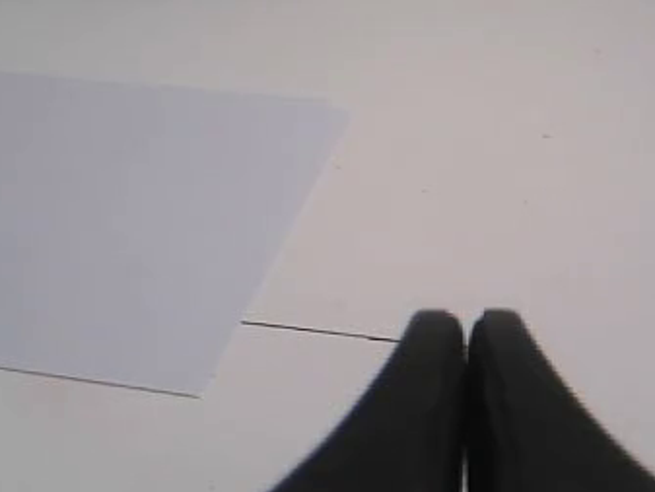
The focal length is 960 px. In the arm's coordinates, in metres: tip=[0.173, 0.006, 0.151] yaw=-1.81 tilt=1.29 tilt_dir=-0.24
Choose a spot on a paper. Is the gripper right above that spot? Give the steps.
Paper: at (47, 210)
Going straight down, the gripper lands: below the image
Offset right in the image ≈ -0.178 m
Offset up in the image ≈ 0.261 m
Image right, in the arm's axes = (cos(yaw), sin(yaw)) = (cos(-1.81), sin(-1.81)) = (-0.237, -0.972)
Image up, in the arm's axes = (-sin(yaw), cos(yaw)) = (0.972, -0.237)
Move = offset right × image right + offset up × image up = -0.178 × (-0.237, -0.972) + 0.261 × (0.972, -0.237) = (0.296, 0.111) m
Goal = tip + move = (0.173, 0.006) + (0.296, 0.111) = (0.469, 0.117) m
Distance to move = √(0.296² + 0.111²) = 0.316 m
Lined up (within 0.02 m)? 0.316 ≥ 0.02, so no
